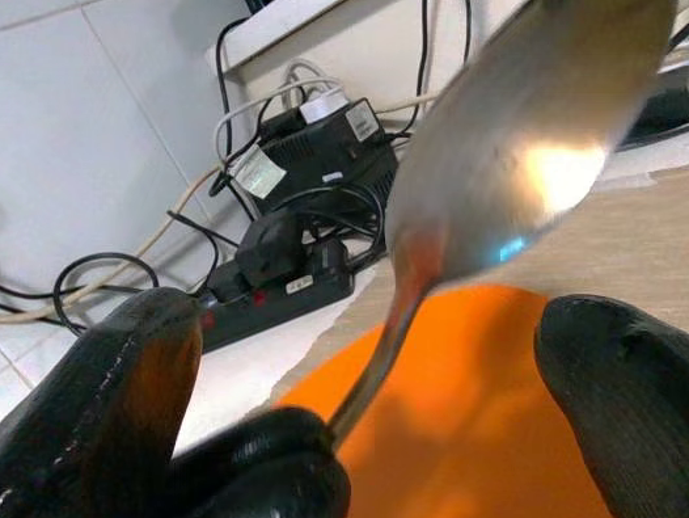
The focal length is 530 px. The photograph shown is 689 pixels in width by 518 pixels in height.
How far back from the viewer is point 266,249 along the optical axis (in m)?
0.398

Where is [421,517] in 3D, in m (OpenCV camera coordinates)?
(0.029, 0.100, 0.200)

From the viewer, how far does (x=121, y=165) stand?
61.1 centimetres

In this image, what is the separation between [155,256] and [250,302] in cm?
24.1

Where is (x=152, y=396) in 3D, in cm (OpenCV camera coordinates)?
(-2.7, 1.9, 7.3)

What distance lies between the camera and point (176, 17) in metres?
0.664

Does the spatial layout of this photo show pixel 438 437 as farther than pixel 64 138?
No

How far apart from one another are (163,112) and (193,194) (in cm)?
11.2

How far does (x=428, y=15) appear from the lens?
0.513 metres

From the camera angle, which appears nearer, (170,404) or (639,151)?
(170,404)

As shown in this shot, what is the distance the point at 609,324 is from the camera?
80 millimetres

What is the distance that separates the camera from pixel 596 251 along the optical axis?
1.003 ft

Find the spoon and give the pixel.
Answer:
[529,158]

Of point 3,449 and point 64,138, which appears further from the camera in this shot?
point 64,138

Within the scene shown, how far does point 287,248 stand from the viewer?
408 millimetres

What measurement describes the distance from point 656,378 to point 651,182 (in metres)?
0.325

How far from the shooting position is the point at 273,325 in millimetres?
432
